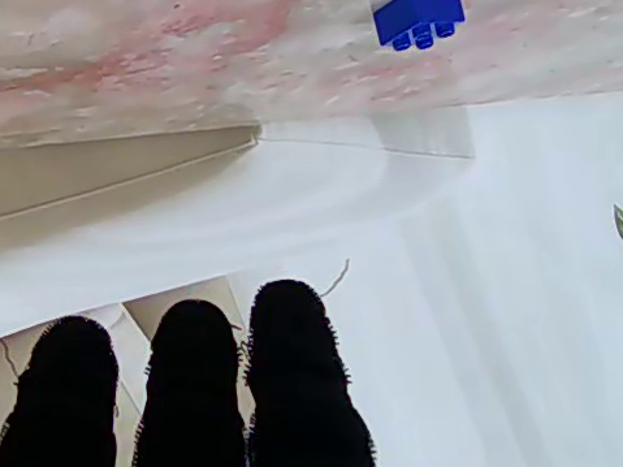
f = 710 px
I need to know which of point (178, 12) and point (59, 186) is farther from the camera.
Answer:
point (59, 186)
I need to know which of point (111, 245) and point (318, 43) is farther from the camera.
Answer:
point (111, 245)
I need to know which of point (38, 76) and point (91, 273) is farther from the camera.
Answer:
point (91, 273)
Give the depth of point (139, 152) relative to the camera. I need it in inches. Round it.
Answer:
21 inches
